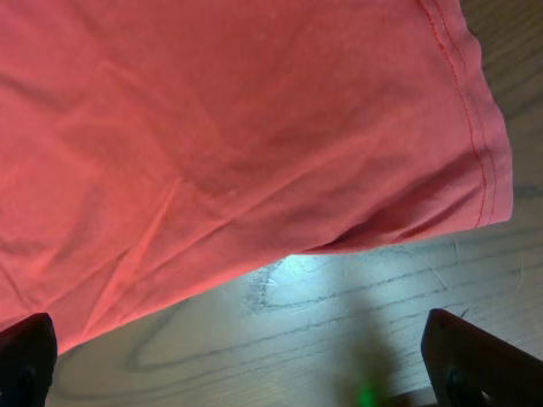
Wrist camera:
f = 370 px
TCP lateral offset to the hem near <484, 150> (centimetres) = 14.6 to the right
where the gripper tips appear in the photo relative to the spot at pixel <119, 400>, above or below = above
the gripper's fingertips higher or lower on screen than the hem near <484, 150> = lower
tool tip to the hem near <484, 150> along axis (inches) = 5.6
